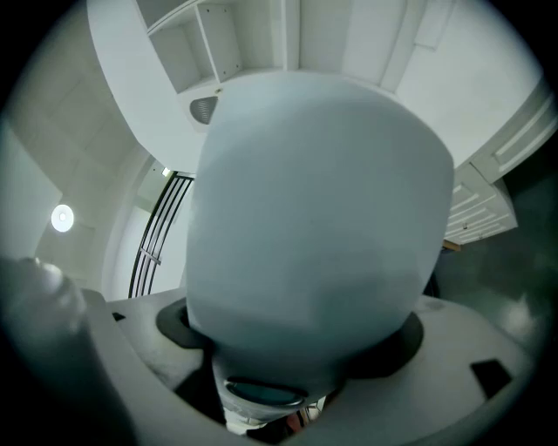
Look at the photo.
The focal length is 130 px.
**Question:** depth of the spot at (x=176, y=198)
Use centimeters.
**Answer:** Maybe 222 cm.

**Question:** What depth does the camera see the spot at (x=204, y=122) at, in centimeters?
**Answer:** That's 67 cm.

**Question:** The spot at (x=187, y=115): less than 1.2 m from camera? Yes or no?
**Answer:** Yes

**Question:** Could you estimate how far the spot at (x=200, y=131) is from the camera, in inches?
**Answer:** I'd estimate 29 in.

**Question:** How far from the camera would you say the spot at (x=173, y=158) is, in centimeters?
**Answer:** It's roughly 166 cm from the lens.

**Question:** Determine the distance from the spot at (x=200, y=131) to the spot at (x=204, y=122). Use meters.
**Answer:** Looks like 0.11 m.

